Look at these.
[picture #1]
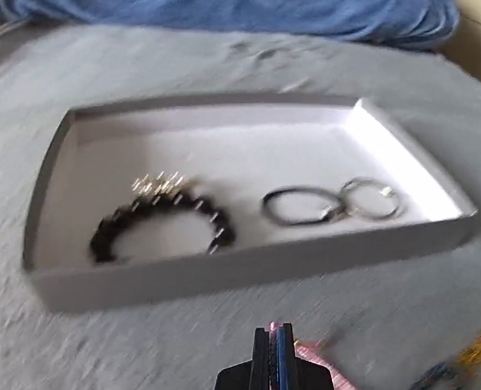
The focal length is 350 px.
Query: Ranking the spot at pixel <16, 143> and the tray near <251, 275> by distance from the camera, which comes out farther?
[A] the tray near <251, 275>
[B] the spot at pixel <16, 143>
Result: B
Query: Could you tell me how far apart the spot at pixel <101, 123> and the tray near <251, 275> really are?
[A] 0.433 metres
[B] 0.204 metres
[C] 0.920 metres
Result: B
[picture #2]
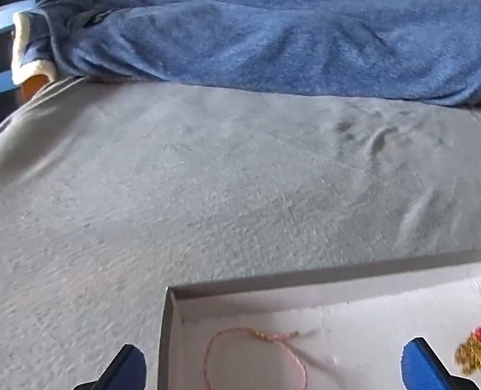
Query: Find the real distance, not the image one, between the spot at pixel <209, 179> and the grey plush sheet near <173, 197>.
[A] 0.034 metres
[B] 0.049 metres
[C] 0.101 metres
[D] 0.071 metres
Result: B
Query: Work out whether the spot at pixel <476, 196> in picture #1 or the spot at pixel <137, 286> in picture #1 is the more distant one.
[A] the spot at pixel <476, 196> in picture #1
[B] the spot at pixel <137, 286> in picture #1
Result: A
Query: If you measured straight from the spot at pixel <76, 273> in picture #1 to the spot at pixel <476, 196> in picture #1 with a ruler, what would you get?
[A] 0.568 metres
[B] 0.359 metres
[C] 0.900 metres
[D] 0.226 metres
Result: B
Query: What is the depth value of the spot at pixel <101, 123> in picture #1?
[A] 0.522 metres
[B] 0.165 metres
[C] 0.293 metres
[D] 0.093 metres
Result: C
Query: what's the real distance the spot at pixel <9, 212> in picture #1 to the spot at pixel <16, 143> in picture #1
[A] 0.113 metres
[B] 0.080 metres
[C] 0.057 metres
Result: A
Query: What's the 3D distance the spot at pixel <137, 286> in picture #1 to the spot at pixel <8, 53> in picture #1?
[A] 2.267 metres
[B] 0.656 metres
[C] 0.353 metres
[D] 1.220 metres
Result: B
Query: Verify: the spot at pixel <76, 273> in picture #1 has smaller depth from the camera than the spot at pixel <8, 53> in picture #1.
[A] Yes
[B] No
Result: A
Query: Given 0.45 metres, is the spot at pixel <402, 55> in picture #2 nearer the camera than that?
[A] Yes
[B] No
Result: B
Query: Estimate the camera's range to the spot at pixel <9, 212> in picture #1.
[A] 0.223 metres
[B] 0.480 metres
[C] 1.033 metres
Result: A
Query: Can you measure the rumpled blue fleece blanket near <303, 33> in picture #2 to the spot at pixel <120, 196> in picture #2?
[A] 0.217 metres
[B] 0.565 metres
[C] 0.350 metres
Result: B
